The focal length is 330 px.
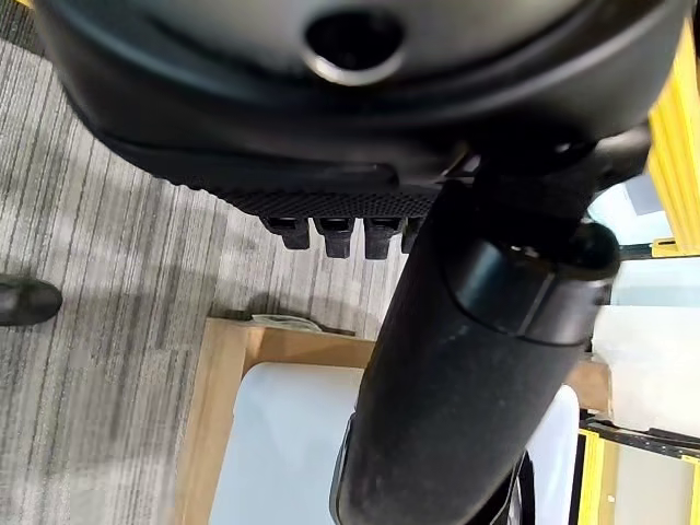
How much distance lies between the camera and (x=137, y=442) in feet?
1.718

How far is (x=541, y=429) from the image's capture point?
1.643ft

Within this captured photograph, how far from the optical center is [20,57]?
43.6 centimetres

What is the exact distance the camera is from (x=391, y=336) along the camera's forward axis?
68mm

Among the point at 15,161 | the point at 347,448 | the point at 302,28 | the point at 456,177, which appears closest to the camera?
the point at 302,28

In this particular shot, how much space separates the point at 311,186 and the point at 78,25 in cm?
3.8

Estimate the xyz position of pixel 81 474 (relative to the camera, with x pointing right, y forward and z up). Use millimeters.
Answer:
(-418, 484, -290)

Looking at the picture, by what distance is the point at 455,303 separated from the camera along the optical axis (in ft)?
0.184

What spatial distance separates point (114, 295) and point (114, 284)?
1.7 centimetres

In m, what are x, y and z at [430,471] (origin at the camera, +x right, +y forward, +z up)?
(0.014, 0.070, -0.041)

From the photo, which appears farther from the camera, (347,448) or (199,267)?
(199,267)

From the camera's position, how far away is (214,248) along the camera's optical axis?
0.590 metres

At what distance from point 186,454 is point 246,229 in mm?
398

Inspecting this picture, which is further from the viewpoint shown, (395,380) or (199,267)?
(199,267)

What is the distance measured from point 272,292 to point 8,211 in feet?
1.267

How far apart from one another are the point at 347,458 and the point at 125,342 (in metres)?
0.567

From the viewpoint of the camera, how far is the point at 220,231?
0.595m

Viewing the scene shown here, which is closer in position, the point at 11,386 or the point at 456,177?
the point at 456,177

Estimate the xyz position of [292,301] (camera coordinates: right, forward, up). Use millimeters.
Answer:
(-153, 693, -52)

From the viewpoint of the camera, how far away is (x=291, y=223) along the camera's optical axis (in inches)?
5.28

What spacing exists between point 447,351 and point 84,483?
0.673 m

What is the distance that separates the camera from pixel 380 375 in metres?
0.070

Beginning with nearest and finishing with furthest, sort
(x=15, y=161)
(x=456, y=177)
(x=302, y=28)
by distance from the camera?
(x=302, y=28)
(x=456, y=177)
(x=15, y=161)
